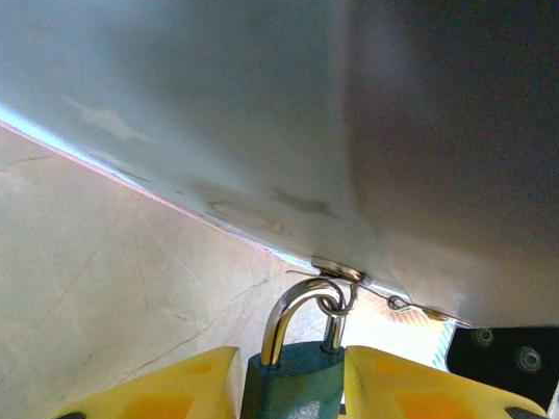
Which one is less deep in the scene, the point at (5,232) or the padlock seen at (286,402)? The point at (5,232)
Estimate the real-world distance between the padlock seen at (286,402) and the point at (52,193). 6.2 cm
How distant is the point at (158,416) from the point at (10,287)? 3.3 cm
